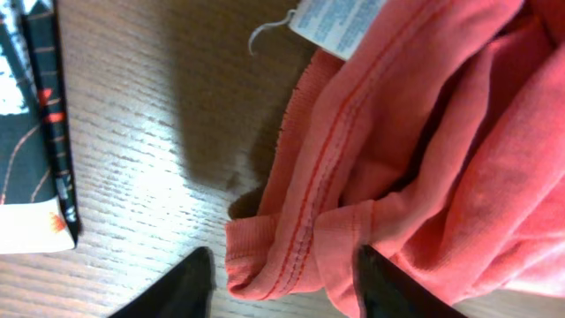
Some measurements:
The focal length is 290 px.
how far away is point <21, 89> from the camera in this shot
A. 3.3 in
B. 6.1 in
A

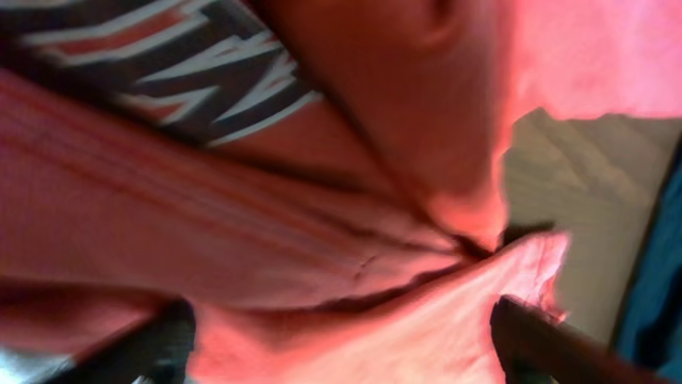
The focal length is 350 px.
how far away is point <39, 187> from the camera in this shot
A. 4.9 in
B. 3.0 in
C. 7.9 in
B

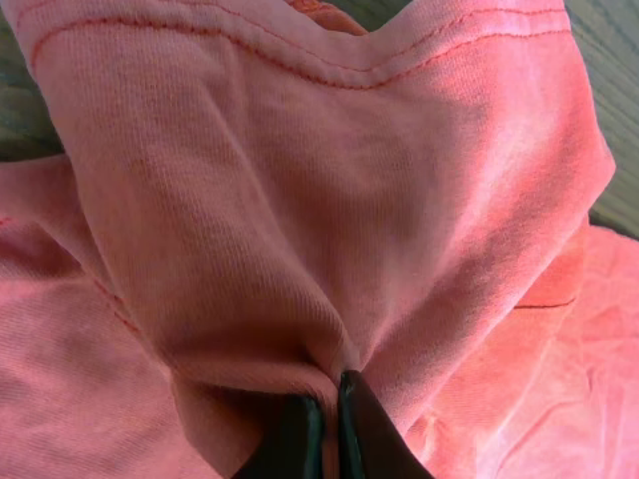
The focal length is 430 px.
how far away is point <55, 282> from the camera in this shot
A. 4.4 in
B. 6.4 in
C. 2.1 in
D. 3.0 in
A

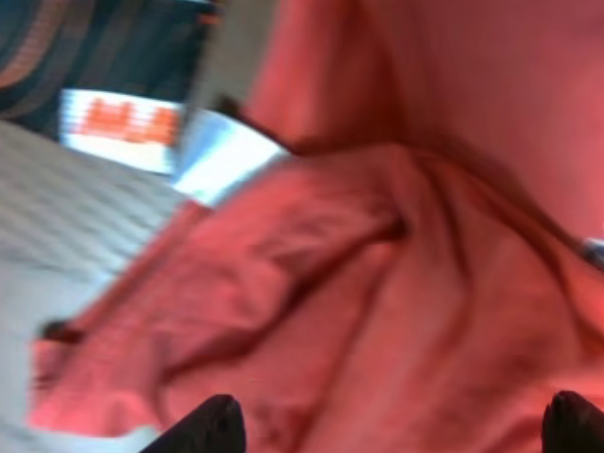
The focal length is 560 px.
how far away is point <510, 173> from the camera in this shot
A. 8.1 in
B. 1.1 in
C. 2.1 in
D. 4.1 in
A

